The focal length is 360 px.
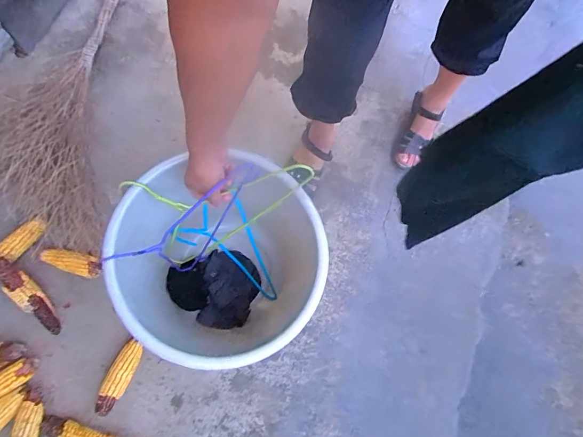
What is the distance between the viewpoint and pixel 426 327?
90.1 cm

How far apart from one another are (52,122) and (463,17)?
89.0 centimetres

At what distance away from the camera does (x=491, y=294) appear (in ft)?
3.160

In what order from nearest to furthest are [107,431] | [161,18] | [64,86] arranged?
[107,431] → [64,86] → [161,18]

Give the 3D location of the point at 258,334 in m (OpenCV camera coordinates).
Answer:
(-0.073, 0.257, 0.806)

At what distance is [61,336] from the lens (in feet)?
2.559

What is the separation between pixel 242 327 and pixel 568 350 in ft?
2.814

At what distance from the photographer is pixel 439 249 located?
38.35 inches

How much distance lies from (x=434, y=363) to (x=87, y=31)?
1.226m

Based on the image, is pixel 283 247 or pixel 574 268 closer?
pixel 283 247

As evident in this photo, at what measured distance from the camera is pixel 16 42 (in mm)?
879

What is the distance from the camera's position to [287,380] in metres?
0.831

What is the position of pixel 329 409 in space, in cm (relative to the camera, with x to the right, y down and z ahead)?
(8.7, 43.3, 82.4)

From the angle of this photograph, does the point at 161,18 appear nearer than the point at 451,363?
No

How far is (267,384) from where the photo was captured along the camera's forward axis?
82.3 centimetres

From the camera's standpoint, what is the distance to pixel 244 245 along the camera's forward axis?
876mm

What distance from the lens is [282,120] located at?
3.288 feet

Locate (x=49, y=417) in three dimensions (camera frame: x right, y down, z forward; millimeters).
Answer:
(-479, 393, 721)

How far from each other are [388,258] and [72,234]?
74.2cm

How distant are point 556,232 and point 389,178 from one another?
561 mm

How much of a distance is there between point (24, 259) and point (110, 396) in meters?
0.354

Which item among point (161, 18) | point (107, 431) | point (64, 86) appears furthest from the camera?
point (161, 18)

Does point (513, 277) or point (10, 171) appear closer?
point (10, 171)
